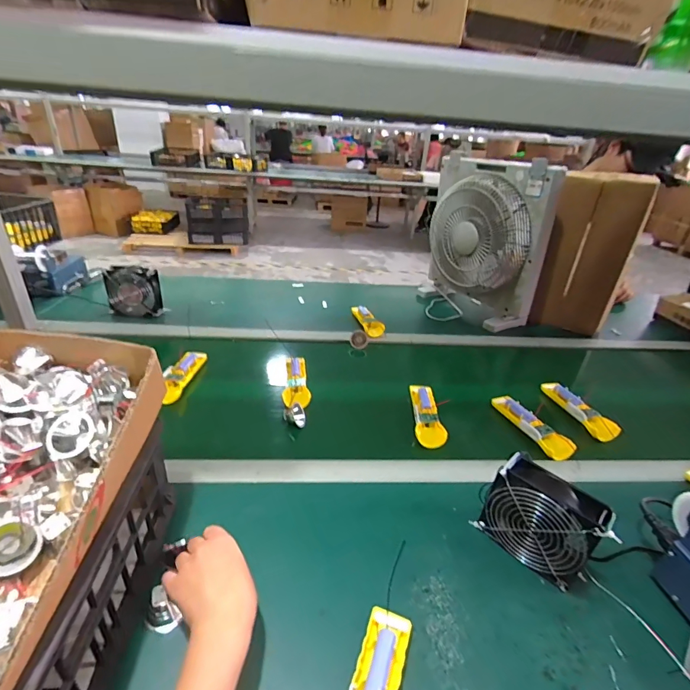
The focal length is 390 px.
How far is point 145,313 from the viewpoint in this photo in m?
1.014

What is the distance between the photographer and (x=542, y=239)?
974 mm

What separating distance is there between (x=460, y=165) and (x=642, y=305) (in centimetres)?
73.4

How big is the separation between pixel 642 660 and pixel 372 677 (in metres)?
0.288

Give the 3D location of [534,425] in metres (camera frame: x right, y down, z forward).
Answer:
(0.339, 0.144, 0.701)

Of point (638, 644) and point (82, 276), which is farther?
point (82, 276)

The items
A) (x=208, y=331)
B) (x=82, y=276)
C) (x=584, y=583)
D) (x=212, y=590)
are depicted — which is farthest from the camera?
(x=82, y=276)

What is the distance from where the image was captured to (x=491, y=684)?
1.272 feet

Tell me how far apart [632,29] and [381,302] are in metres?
1.010

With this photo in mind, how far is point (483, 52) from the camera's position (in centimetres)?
41.3

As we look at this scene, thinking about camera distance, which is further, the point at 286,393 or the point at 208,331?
the point at 208,331

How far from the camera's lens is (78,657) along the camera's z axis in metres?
0.325

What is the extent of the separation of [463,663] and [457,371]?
2.521ft

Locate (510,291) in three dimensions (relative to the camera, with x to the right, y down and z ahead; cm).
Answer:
(45.0, -14.6, 106.7)

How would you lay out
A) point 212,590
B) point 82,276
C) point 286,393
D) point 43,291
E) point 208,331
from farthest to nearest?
1. point 82,276
2. point 43,291
3. point 208,331
4. point 286,393
5. point 212,590

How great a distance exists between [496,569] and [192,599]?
0.358 meters

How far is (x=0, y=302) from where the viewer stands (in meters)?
0.849

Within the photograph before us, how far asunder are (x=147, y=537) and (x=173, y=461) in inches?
5.03

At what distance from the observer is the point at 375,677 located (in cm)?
36.8

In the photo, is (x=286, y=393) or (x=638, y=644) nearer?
(x=638, y=644)

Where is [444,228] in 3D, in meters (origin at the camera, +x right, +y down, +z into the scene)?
(0.289, -0.339, 1.139)

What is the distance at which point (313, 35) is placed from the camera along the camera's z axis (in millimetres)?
383

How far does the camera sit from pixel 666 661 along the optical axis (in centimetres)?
40.8
